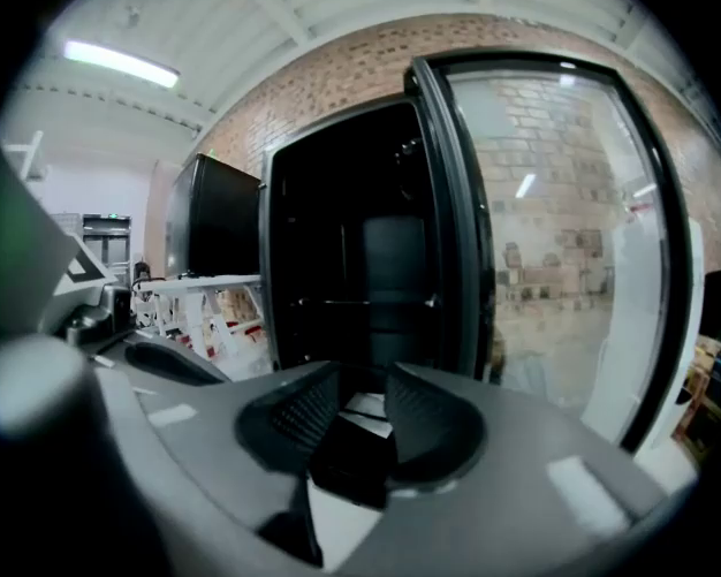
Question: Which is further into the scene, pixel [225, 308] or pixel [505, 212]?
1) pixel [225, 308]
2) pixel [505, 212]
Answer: 1) pixel [225, 308]

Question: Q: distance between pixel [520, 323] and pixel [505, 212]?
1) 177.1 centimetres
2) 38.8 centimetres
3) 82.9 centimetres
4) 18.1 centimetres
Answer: 2) 38.8 centimetres

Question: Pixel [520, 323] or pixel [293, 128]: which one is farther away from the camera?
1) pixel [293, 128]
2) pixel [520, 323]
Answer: 1) pixel [293, 128]

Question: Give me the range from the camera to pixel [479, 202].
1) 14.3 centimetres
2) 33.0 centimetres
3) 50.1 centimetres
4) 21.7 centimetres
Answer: 1) 14.3 centimetres

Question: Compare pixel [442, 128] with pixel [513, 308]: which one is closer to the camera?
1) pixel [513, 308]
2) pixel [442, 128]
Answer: 2) pixel [442, 128]

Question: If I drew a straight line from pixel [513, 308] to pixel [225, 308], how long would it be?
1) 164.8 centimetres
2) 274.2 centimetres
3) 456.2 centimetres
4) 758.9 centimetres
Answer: 1) 164.8 centimetres

